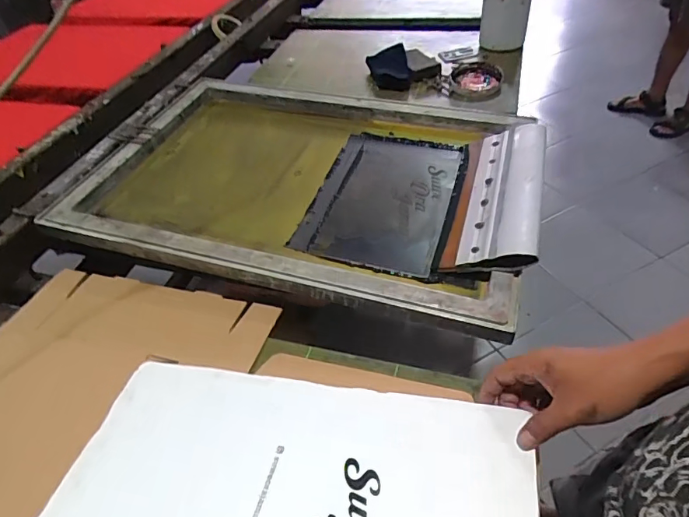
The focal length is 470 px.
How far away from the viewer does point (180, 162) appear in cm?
79.4

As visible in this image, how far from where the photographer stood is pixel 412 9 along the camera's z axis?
4.217 ft

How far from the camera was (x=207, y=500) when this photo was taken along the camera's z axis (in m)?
0.410

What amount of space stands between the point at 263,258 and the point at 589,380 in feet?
1.264

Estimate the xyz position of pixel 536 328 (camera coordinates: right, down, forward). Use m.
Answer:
(0.709, 0.256, 1.741)

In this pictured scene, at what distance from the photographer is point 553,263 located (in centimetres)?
182.0

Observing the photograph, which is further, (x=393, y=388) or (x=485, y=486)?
(x=393, y=388)

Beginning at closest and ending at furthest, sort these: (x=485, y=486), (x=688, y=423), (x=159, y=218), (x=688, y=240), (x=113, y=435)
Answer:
1. (x=688, y=423)
2. (x=485, y=486)
3. (x=113, y=435)
4. (x=159, y=218)
5. (x=688, y=240)

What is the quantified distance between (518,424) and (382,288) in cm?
21.0

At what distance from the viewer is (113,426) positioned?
47.4 cm

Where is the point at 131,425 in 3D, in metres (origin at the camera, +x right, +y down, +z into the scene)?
(-0.212, 0.166, 0.471)

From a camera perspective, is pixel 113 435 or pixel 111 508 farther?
pixel 113 435

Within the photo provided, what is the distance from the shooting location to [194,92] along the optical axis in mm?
923

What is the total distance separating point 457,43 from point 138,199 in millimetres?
815

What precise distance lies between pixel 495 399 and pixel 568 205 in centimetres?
183.6

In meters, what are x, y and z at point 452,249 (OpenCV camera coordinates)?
(0.142, -0.012, 0.624)

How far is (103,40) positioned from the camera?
4.236 feet

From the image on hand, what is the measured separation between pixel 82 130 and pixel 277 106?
1.247ft

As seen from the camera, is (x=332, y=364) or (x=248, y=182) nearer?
(x=332, y=364)

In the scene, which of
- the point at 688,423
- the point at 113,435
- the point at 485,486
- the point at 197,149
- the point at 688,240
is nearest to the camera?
the point at 688,423

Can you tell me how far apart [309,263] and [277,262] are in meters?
0.041

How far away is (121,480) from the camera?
1.414 ft

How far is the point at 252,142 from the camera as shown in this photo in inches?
33.00
